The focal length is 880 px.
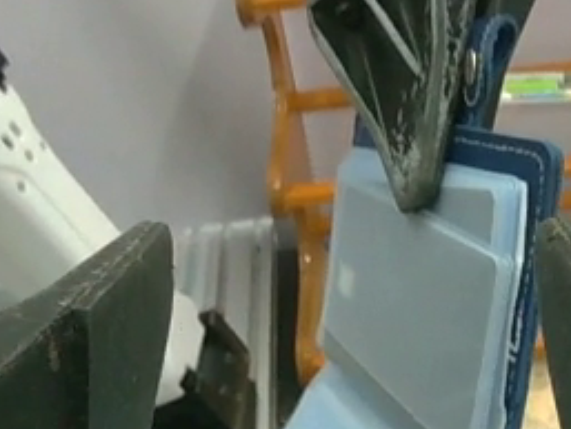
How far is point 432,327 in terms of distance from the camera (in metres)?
0.211

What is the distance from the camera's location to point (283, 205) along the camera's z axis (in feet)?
2.027

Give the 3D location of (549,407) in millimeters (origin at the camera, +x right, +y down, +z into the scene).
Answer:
(192, 140, 631)

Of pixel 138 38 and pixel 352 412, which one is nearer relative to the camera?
pixel 352 412

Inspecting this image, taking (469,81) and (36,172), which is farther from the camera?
(36,172)

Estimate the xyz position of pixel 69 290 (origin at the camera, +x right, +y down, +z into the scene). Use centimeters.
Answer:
(-2.7, 0.9, 11.4)

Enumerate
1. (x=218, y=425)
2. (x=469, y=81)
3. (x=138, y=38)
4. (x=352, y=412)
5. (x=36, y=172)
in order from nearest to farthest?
(x=469, y=81) → (x=352, y=412) → (x=36, y=172) → (x=218, y=425) → (x=138, y=38)

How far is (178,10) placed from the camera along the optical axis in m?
0.713

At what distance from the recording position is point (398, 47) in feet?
0.766

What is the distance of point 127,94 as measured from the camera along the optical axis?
0.763m

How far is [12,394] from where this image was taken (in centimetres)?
8.6

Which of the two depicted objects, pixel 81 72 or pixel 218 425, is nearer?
pixel 218 425

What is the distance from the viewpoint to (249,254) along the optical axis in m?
0.823

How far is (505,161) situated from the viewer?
0.195m

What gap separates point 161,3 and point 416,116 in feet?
1.729

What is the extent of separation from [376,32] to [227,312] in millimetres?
544

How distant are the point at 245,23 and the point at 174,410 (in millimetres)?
248

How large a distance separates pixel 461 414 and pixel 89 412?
11.2 centimetres

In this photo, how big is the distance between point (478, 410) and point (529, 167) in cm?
5.4

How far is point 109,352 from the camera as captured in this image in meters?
0.115

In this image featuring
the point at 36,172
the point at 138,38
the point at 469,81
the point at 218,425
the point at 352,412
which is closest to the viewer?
the point at 469,81

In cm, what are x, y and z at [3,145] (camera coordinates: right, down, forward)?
(-13.2, -3.3, 42.0)
